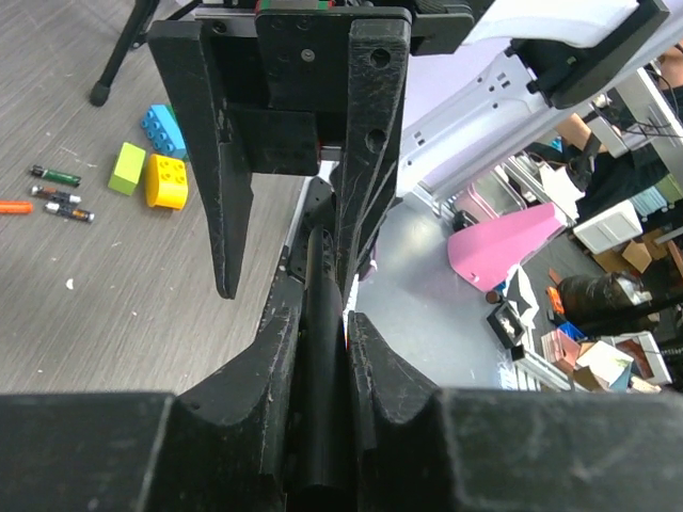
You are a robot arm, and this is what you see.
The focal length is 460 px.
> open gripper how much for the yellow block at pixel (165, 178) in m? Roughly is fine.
0.04 m.
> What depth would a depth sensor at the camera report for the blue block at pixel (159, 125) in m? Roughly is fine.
0.54 m.
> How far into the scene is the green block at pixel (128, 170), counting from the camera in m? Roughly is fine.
0.49 m.
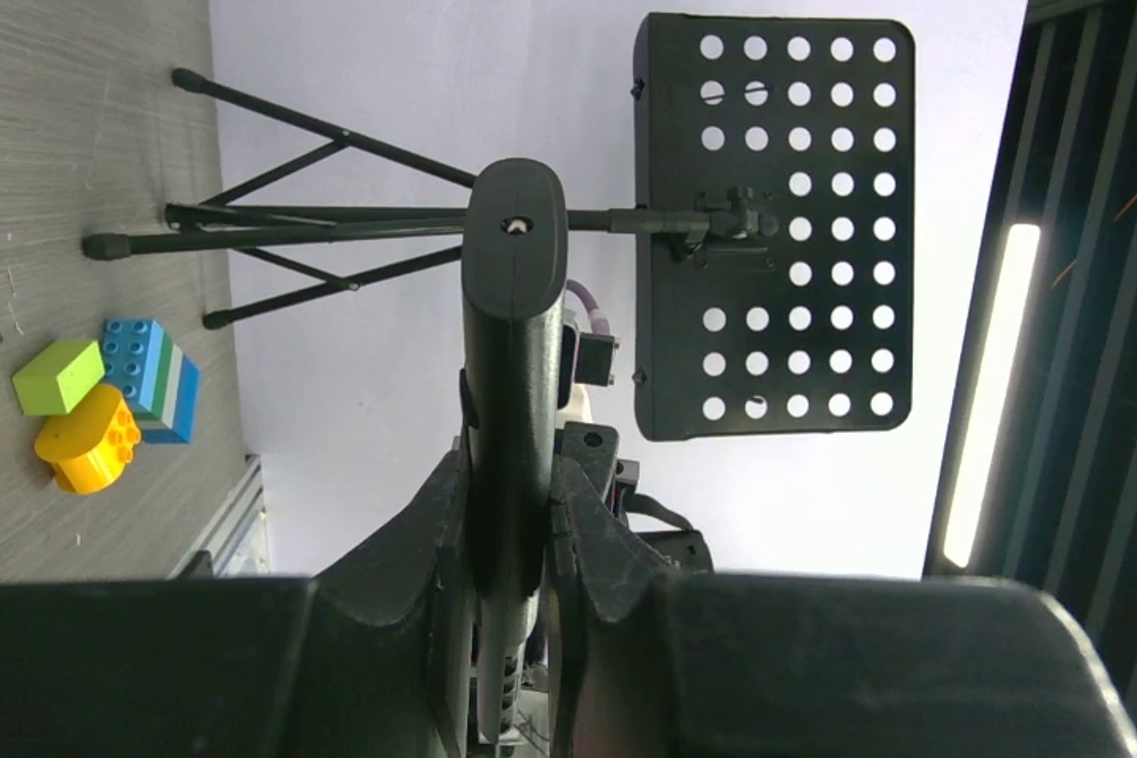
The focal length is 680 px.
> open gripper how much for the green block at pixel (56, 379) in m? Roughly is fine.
0.03 m.
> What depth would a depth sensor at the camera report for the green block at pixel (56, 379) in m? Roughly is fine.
0.38 m.
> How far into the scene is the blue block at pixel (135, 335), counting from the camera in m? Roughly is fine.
0.47 m.
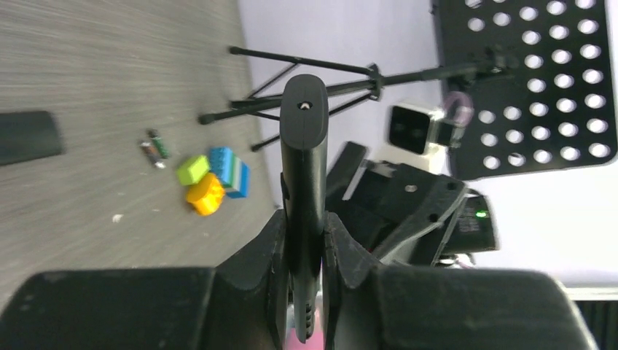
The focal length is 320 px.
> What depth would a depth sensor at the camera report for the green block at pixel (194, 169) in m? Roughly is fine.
0.46 m.
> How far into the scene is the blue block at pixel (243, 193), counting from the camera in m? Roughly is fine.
0.60 m.
